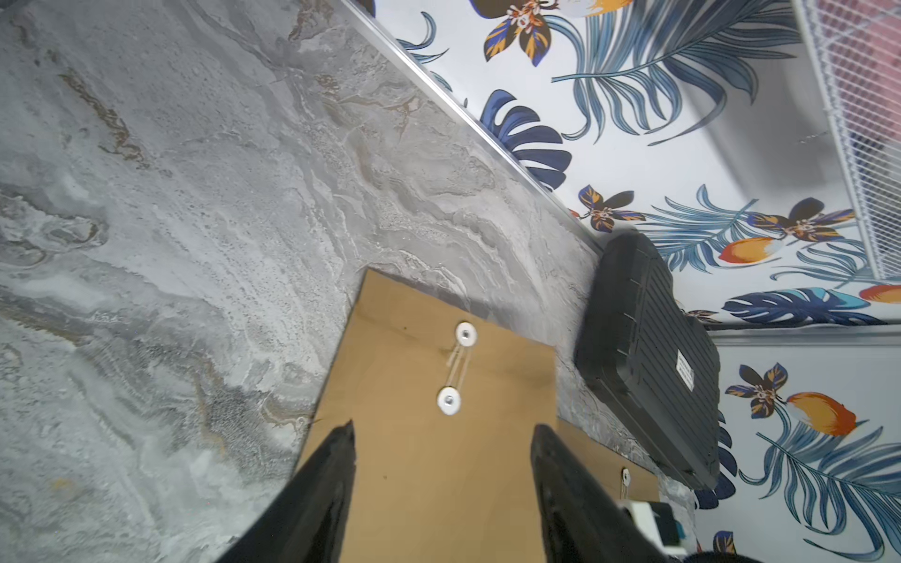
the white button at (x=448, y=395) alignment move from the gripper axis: 1 centimeter to the right, 17 centimeters down.
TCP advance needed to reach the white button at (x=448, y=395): 17 centimeters.
